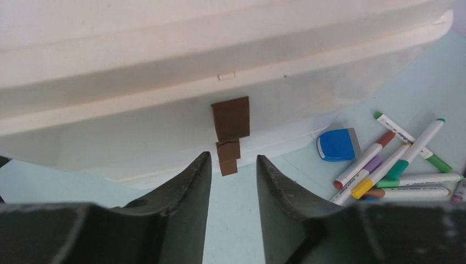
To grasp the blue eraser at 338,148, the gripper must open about 6 cm.
